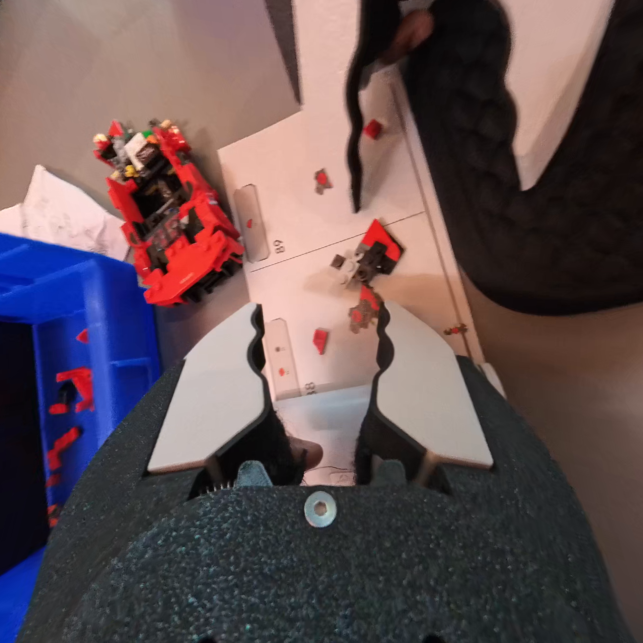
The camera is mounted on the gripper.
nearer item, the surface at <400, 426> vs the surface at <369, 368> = the surface at <400, 426>
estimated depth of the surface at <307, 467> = 4.2 in
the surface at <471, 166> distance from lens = 5.2 in
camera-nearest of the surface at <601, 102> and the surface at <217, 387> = the surface at <217, 387>
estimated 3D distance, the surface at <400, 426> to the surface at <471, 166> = 5.2 in
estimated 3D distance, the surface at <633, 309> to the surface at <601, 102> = 3.7 in
